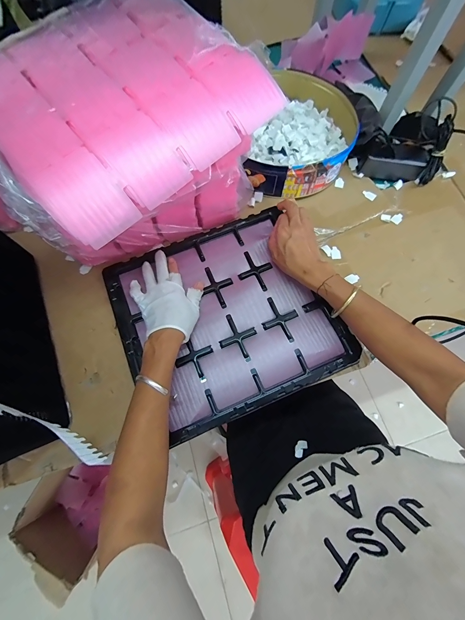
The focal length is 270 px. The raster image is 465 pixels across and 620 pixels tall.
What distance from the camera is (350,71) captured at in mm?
709

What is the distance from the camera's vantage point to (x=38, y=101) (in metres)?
0.33

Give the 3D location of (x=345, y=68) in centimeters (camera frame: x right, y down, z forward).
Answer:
(30.3, -65.0, 71.6)

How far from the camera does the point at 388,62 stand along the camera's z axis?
737 millimetres

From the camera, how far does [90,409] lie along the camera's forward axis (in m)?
0.42

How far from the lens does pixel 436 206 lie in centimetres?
56.9

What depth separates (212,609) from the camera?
821mm

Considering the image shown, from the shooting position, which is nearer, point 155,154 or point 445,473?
point 445,473

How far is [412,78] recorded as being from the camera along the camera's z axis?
0.47m

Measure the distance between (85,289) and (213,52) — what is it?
41.1cm

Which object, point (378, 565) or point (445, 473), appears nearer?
point (378, 565)

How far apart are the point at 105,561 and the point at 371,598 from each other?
24.0cm

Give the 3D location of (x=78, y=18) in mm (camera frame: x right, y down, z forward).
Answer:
(-214, -404, 369)

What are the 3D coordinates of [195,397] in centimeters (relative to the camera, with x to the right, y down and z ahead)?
(-6.0, 14.0, 42.9)

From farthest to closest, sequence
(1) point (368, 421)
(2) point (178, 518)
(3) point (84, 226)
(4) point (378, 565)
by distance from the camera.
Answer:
(2) point (178, 518) → (1) point (368, 421) → (3) point (84, 226) → (4) point (378, 565)

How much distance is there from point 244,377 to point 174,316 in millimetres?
152

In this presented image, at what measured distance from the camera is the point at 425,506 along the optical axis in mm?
223

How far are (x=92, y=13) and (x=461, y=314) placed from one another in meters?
0.76

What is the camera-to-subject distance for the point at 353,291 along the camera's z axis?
417 mm

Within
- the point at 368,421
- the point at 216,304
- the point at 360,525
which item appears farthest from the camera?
the point at 368,421

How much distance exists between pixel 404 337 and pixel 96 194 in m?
0.44

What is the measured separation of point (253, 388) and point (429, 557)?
0.27m

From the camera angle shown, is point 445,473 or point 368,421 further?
point 368,421
